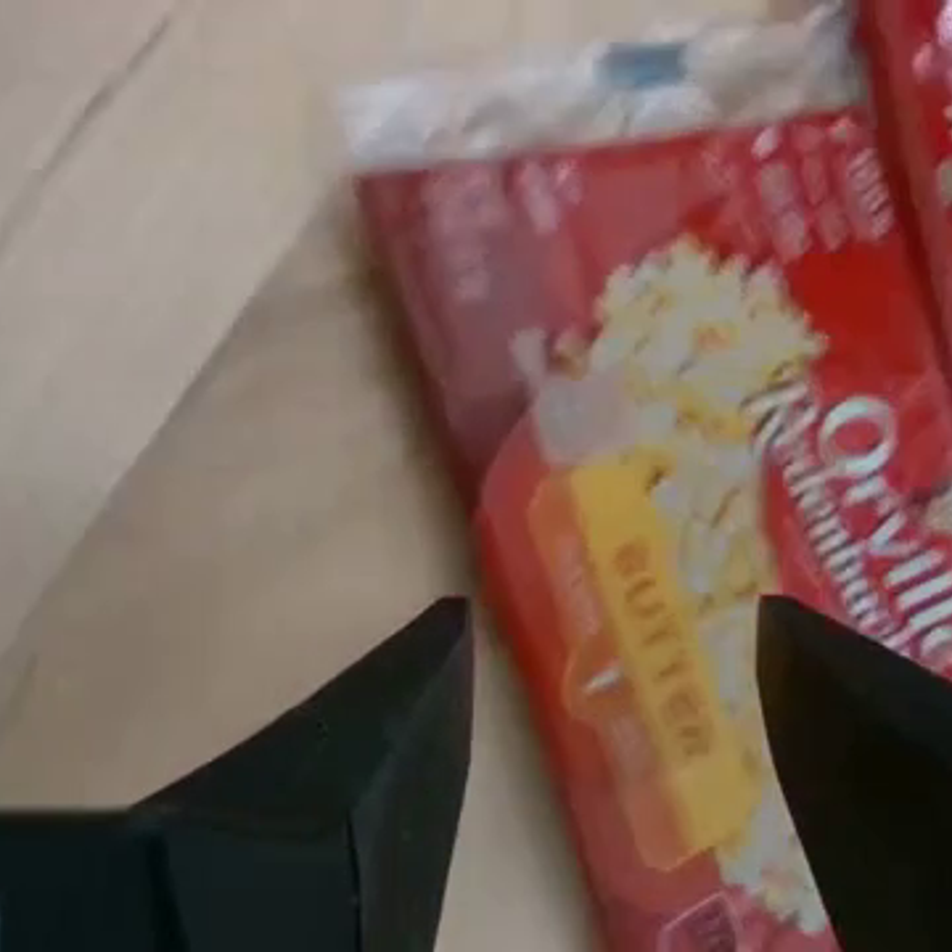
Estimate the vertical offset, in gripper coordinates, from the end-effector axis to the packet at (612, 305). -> 3.4 cm up
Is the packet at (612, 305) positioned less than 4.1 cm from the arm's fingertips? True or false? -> False
